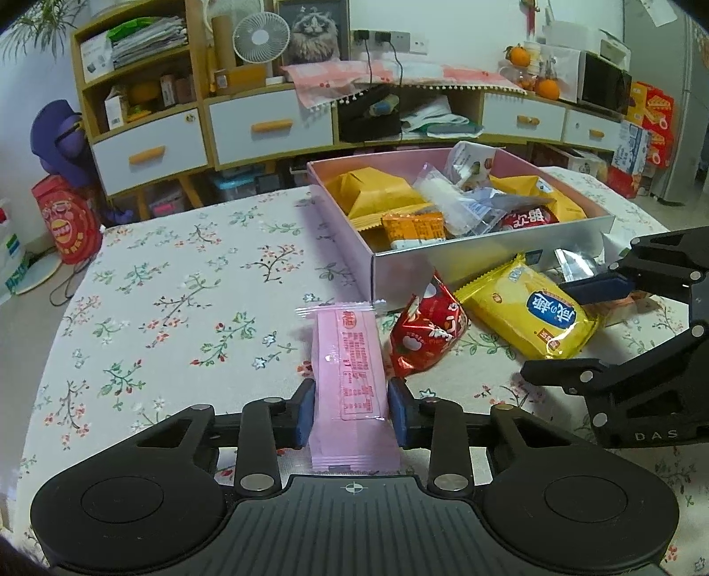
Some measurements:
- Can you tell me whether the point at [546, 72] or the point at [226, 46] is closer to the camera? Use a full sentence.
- Weighing the point at [546, 72] against the point at [226, 46] for camera distance, the nearer is the point at [226, 46].
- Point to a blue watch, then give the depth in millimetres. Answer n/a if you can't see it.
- n/a
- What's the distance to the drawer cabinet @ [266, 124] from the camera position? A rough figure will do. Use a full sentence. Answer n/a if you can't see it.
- The camera depth at the drawer cabinet @ [266, 124] is 839 mm.
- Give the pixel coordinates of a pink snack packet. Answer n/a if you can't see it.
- [350, 381]
